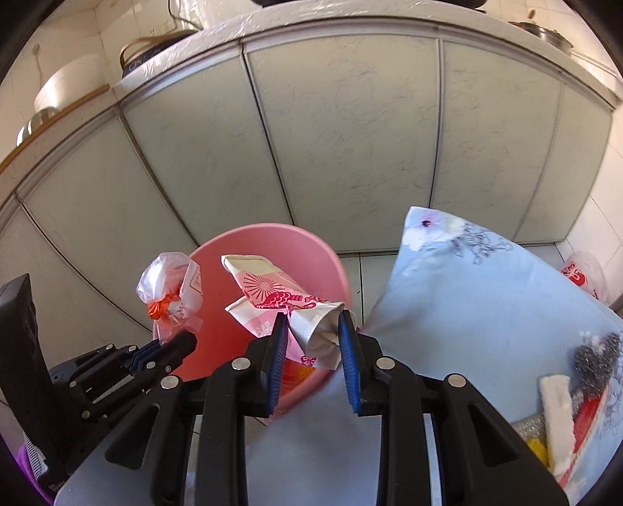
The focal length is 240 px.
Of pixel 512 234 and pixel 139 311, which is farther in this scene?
pixel 512 234

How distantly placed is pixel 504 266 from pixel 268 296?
24.1 cm

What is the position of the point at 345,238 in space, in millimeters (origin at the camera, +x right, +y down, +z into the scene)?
(102, -58, 743)

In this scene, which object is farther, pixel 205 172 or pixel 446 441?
pixel 205 172

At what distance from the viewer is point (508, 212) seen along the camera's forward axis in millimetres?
576

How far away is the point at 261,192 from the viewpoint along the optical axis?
0.623 metres

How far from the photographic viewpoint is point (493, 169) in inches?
18.83

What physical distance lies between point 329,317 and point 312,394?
9.6 centimetres

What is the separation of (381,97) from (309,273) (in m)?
0.394

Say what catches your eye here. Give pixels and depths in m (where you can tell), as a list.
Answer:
- white strip (557,420)
- squashed pink-and-white printed carton (272,295): 0.135 m
- steel scourer (595,354)

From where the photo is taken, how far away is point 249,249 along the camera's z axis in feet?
1.034

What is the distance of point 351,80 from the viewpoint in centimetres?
38.2

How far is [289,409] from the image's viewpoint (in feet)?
0.535

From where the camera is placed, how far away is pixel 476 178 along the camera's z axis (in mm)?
510

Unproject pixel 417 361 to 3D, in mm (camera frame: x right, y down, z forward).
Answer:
(88, 87, 172)

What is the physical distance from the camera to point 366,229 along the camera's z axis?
0.706 metres

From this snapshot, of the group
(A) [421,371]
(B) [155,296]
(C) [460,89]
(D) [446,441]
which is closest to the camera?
(D) [446,441]

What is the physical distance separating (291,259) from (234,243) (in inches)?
3.11
